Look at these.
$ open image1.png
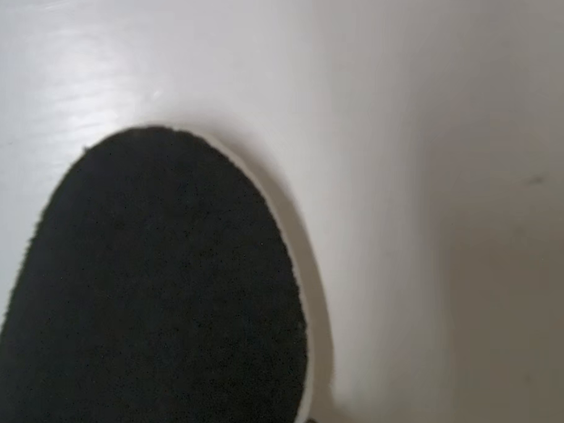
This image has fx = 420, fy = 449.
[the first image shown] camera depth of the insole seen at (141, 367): 3.5 inches
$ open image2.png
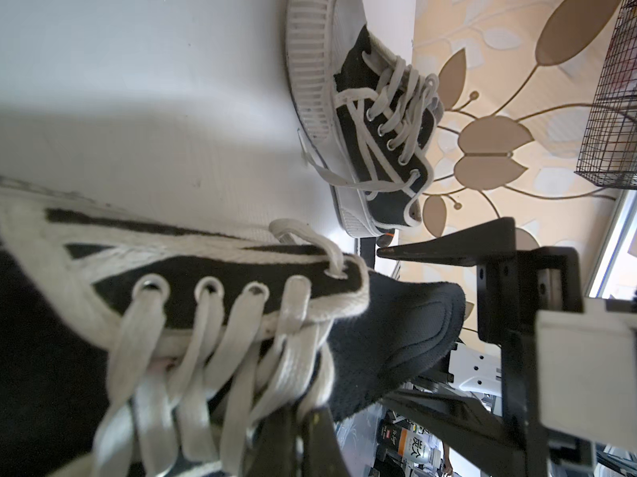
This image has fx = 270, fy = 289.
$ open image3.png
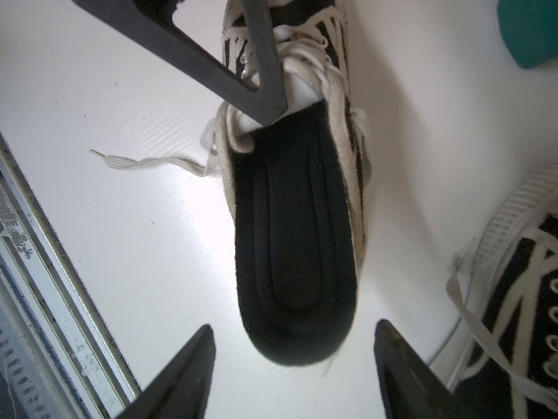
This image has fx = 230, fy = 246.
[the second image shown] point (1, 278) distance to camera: 2.3 inches
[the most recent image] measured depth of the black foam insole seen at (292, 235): 4.9 inches
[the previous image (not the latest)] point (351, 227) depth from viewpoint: 12.0 inches
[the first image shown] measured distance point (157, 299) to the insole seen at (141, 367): 0.6 inches
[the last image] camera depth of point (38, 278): 10.1 inches
